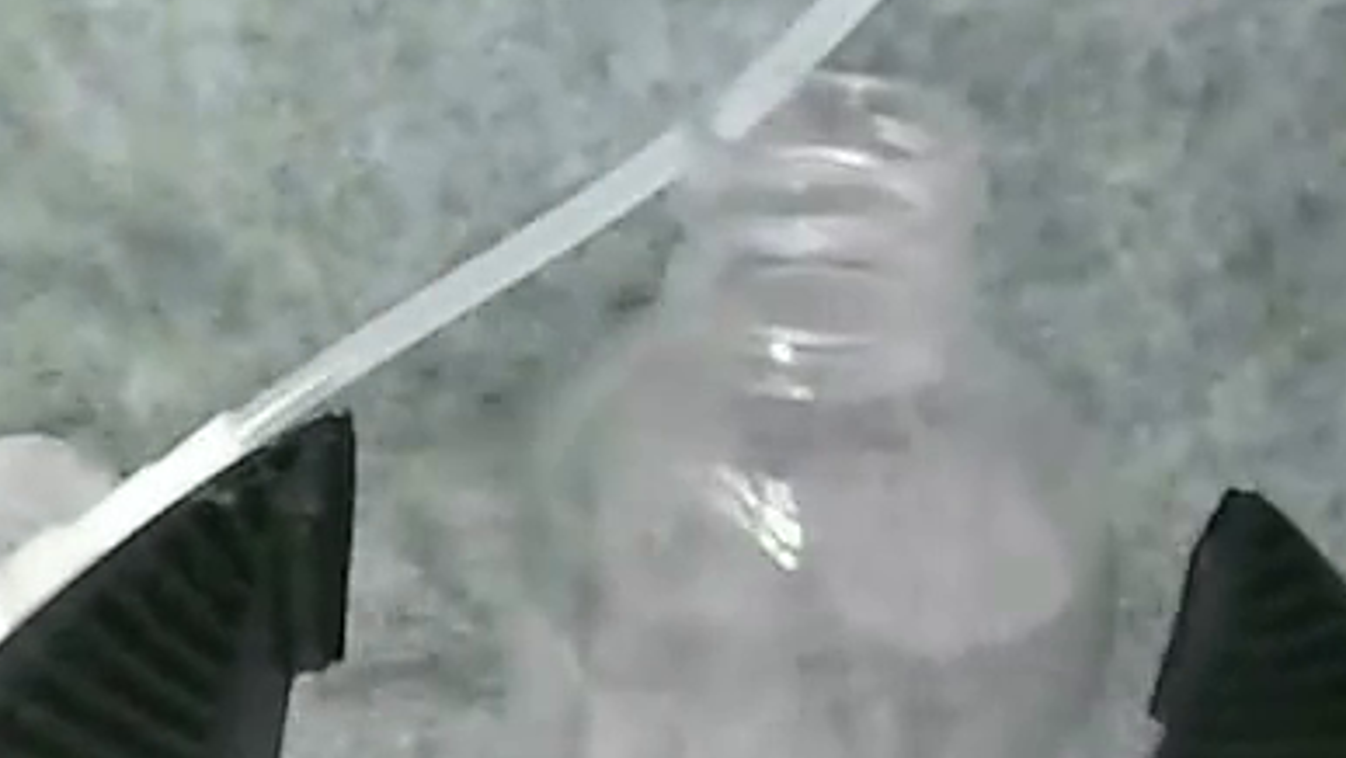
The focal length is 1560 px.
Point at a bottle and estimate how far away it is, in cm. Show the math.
Position in the image: (815, 638)
Opposite edges: (523, 565), (1107, 565)
Size in pixels = 1107 - 523 = 584 px
Physical size ≈ 5.1 cm
Distance from the camera = focal length · physical size / size in pixels = 1560 · 5.1 / 584 = 13.6 cm
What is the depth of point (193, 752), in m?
0.096
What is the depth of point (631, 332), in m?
0.131
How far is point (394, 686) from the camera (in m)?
0.144
